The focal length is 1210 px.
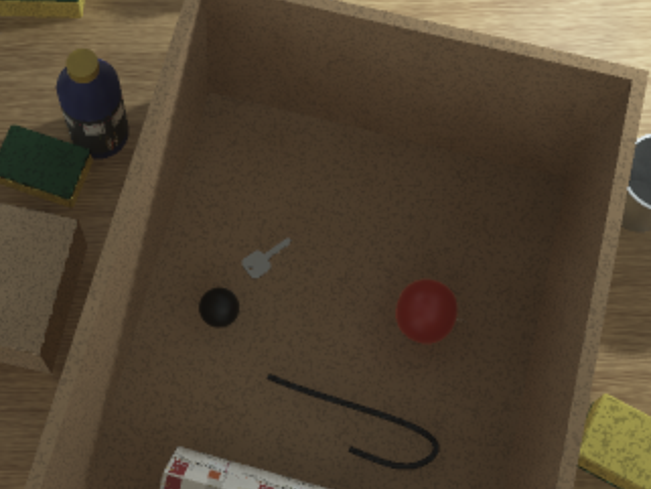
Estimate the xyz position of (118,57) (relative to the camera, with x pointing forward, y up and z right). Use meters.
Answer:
(1.280, 0.201, -0.221)

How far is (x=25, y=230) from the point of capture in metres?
1.127

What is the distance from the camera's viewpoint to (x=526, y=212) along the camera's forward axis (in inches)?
49.17

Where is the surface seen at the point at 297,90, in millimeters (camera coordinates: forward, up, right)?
(1220, 155, -29)

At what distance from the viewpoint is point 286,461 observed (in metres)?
1.148

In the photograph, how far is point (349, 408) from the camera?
3.837ft

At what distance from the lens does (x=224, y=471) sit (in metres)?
1.081

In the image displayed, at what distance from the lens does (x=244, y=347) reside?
118.2 cm

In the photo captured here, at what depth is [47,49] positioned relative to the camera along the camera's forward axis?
4.193ft

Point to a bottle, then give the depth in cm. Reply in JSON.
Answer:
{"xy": [92, 104], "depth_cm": 113.2}

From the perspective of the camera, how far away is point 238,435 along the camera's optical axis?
1.153 metres
